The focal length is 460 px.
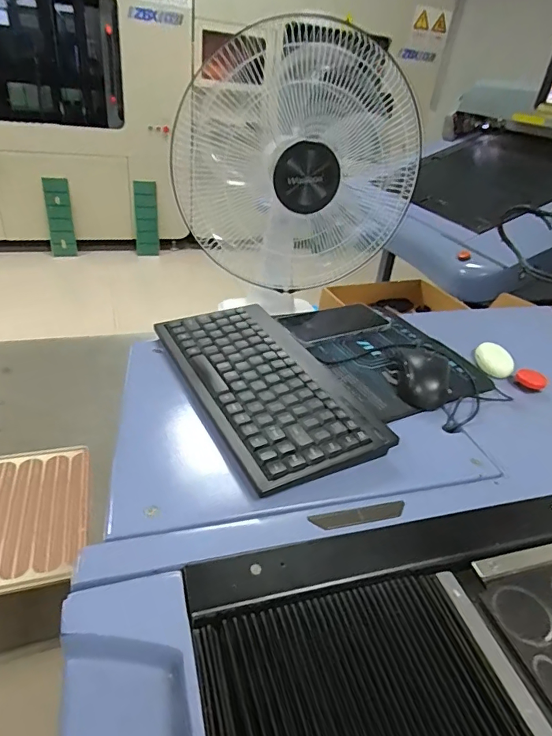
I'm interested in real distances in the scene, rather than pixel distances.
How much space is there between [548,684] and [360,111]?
3.083ft

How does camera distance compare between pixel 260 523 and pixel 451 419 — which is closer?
pixel 260 523

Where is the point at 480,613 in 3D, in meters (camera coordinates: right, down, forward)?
(0.143, 0.172, 0.323)

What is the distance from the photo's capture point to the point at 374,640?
0.302 metres

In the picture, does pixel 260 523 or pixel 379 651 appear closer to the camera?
pixel 379 651

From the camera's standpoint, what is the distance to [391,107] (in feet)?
2.950

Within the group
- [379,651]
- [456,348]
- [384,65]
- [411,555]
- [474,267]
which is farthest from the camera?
[474,267]

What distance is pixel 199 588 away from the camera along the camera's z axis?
30.9 cm

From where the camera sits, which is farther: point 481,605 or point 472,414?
point 472,414

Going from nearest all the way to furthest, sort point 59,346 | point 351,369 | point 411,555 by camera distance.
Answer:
point 411,555, point 351,369, point 59,346

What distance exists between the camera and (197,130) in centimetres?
85.1

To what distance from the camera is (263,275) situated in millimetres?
1072

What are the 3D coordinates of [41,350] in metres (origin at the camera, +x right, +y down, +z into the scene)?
(-0.519, -0.040, 1.013)

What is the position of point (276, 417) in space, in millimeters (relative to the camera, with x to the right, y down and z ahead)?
(1, 47, 434)

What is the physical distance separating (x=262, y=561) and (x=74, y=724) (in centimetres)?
14.2

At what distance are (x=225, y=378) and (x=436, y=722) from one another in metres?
0.327

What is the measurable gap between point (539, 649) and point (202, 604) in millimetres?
225

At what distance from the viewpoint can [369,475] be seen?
16.46 inches

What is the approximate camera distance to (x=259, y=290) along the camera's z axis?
1.062 meters

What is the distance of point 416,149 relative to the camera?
3.071 feet

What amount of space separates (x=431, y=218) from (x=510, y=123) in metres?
0.811

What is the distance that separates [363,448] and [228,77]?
2.365 ft

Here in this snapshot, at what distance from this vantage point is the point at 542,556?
1.198 ft
